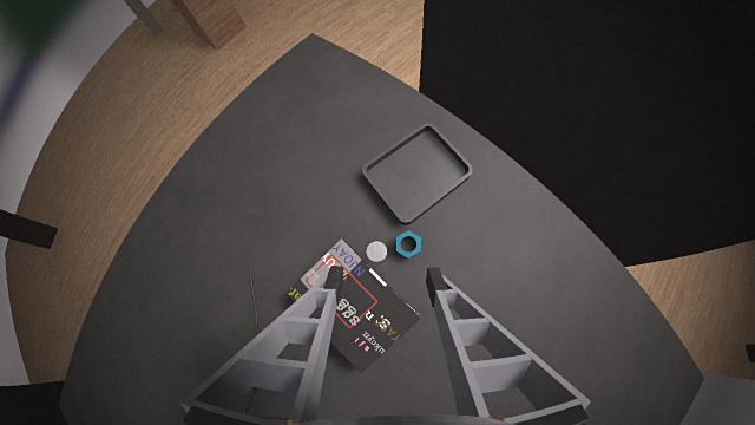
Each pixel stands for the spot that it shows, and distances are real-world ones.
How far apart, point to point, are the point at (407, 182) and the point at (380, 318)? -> roughly 151 millimeters
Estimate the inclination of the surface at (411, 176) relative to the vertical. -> roughly 90 degrees
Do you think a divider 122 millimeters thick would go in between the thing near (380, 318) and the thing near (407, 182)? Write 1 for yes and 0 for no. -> 0
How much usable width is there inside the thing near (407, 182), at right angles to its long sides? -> roughly 75 millimeters
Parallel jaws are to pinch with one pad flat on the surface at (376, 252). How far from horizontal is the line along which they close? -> roughly 90 degrees
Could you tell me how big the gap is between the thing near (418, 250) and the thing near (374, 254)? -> roughly 10 millimeters
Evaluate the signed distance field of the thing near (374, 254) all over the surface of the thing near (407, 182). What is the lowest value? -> roughly 29 millimeters
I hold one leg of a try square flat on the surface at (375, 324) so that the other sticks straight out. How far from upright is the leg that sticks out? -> roughly 0 degrees
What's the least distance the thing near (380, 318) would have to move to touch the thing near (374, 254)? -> roughly 5 millimeters
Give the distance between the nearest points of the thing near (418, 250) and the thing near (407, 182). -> roughly 8 millimeters
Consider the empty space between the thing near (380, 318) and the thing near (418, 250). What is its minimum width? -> roughly 31 millimeters
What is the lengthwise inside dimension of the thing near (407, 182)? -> roughly 96 millimeters
